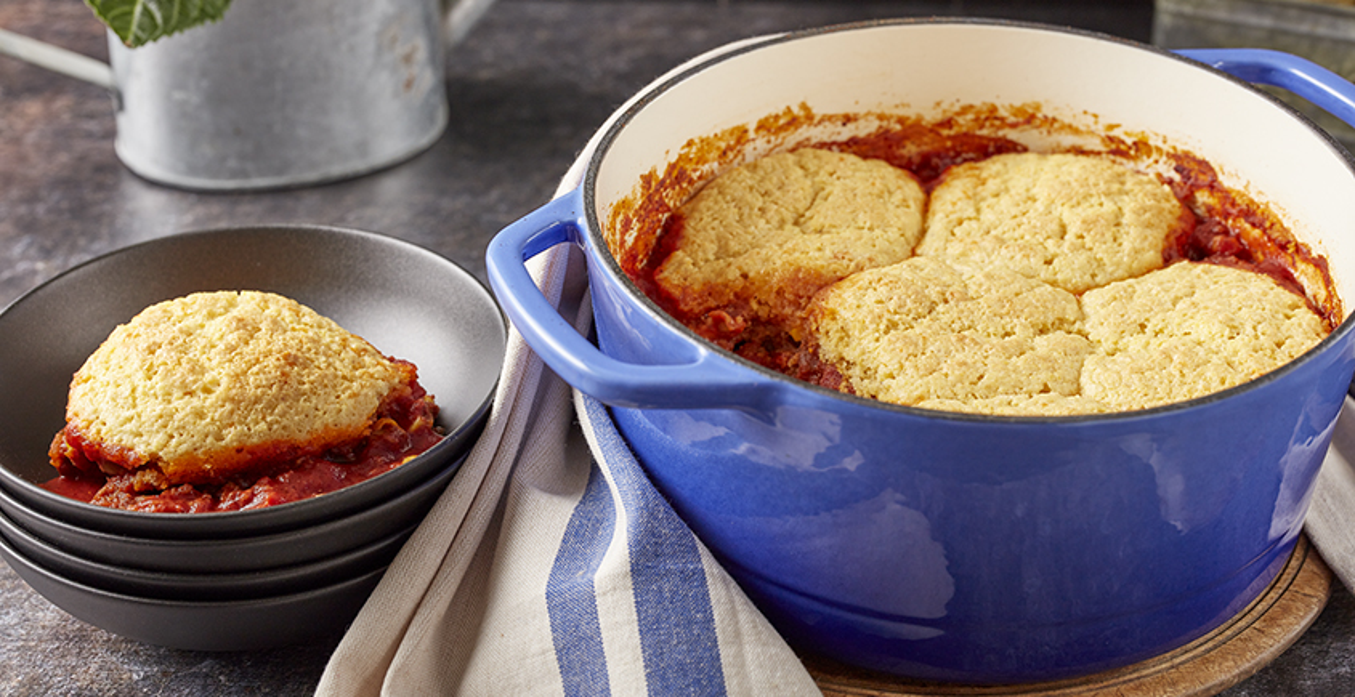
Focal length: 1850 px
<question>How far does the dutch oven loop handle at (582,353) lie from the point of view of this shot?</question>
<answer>56.6 cm</answer>
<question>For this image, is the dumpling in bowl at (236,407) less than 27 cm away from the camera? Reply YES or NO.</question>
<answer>NO</answer>
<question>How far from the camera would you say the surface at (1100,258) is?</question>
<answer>71.7 cm</answer>
